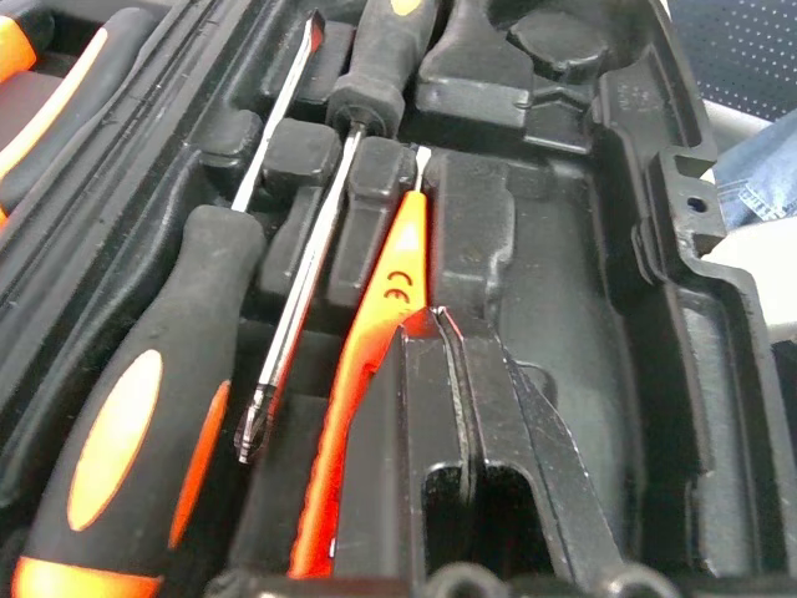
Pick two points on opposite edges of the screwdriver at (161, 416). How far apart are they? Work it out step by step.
Physical span: about 2.3 cm
Opposite edges: (92, 390), (217, 438)
Apparent span = sqrt((217 - 92)^2 + (438 - 390)^2) = 134 px
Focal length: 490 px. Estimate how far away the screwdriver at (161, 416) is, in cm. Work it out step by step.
Distance from the camera = focal length * physical span / apparent span = 490 * 2.3 / 134 = 8.4 cm
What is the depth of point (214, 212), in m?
0.11
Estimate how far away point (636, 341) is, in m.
0.12
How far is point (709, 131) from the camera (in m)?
0.14
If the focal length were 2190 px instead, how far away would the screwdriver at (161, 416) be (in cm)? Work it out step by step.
Distance from the camera = focal length * physical span / apparent span = 2190 * 2.3 / 134 = 37.6 cm
